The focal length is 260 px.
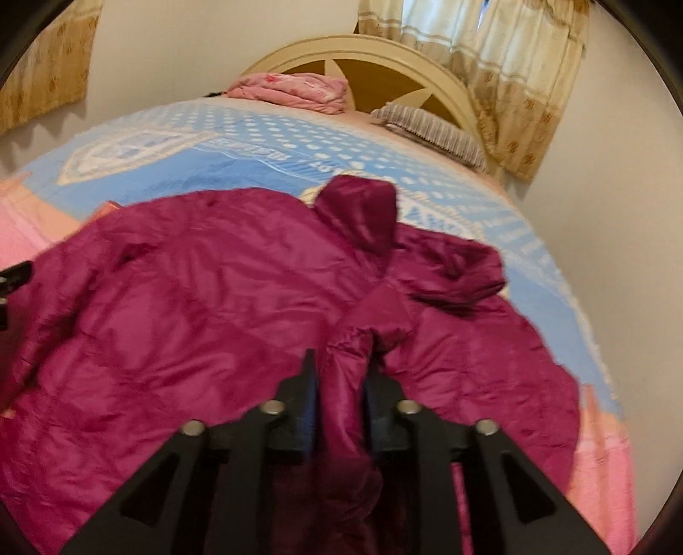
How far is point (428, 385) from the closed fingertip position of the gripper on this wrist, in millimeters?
68

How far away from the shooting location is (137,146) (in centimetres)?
35.5

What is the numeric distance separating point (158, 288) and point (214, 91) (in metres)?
2.089

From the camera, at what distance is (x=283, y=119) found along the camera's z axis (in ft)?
2.236

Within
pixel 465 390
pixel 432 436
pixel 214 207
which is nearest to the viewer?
pixel 432 436

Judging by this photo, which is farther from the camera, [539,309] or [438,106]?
[438,106]

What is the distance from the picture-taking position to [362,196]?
222 mm

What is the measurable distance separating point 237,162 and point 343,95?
1.258 m

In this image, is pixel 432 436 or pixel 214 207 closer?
pixel 432 436

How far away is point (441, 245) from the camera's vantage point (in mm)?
263

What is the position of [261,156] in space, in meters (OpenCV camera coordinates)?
(-0.126, -0.233, 0.402)

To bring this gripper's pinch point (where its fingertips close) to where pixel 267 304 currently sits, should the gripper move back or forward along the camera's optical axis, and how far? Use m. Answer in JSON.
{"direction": "forward", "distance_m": 0.026}

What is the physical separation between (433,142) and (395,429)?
131.7cm

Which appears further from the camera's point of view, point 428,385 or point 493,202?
point 493,202

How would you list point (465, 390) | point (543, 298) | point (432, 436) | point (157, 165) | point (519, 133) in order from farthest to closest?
point (519, 133)
point (543, 298)
point (157, 165)
point (465, 390)
point (432, 436)

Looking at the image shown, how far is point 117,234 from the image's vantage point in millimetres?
145

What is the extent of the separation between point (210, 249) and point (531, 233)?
34.93 inches

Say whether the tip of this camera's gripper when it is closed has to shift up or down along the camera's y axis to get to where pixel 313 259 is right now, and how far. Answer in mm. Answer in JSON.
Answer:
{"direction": "up", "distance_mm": 60}

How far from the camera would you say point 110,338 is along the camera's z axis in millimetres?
97

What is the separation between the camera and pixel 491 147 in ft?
3.886

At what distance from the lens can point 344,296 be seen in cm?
18.5

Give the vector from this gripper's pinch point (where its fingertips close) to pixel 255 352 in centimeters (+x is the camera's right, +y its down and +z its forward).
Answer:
(-4.3, -0.4, 0.3)

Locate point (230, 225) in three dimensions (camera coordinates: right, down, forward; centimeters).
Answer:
(-8.3, -5.3, 19.5)

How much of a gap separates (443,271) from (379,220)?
0.292 ft

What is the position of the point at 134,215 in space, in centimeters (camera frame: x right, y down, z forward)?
(-17.1, -6.4, 17.0)

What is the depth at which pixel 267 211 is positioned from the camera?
21.8cm

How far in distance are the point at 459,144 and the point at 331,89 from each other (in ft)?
2.394
